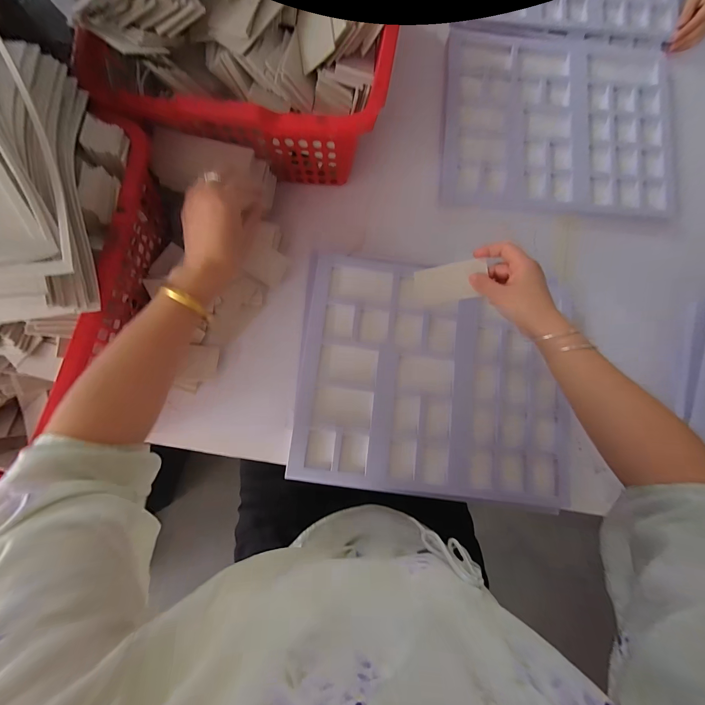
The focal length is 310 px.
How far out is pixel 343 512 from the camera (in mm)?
477

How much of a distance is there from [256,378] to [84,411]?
0.265 m

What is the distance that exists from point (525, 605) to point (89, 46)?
5.447ft

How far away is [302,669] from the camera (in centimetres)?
19.2

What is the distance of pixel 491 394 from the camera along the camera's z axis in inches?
19.28

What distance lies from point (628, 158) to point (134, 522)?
0.919 m

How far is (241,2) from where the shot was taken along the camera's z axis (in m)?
0.382

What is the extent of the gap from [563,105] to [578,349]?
545mm

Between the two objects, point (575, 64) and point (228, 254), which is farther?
point (575, 64)

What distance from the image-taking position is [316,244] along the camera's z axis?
0.534 metres

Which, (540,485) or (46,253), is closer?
(46,253)

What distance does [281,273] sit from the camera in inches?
20.30

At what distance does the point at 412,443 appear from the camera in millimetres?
470

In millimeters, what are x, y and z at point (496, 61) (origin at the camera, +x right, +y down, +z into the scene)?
(271, -546, 584)

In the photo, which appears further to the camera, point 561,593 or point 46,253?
point 561,593

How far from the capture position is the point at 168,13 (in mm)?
361

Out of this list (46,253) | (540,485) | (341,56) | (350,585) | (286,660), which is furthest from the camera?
(540,485)

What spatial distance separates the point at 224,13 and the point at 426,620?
25.94 inches

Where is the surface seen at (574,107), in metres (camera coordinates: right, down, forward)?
(0.417, -0.461, 0.584)

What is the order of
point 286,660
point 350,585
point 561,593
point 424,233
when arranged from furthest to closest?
point 561,593 → point 424,233 → point 350,585 → point 286,660

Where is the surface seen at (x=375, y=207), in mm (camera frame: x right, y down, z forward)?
(43, -265, 567)

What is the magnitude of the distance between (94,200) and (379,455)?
47.8 centimetres

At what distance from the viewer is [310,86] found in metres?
0.431
